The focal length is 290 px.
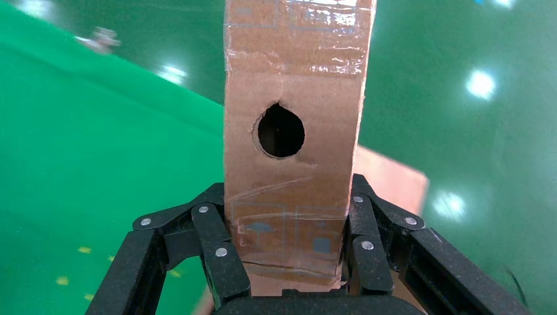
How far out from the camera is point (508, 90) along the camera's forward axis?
608 millimetres

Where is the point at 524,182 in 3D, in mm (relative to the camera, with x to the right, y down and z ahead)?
(496, 45, 576)

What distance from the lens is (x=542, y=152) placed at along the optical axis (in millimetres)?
590

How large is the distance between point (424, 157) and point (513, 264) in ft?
0.859

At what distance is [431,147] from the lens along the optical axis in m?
0.572

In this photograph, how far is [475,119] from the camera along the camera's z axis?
59.1cm

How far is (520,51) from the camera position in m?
0.625

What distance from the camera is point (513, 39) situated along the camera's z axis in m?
0.627

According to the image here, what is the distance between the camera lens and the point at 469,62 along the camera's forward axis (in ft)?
2.006

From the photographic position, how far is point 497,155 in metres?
0.582

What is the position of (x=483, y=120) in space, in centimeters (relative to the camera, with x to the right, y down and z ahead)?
(42.2, -8.4, 59.2)

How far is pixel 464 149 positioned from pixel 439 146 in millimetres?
55

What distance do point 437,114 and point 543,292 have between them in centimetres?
39.0

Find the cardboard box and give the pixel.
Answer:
(293,131)

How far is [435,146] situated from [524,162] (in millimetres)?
192
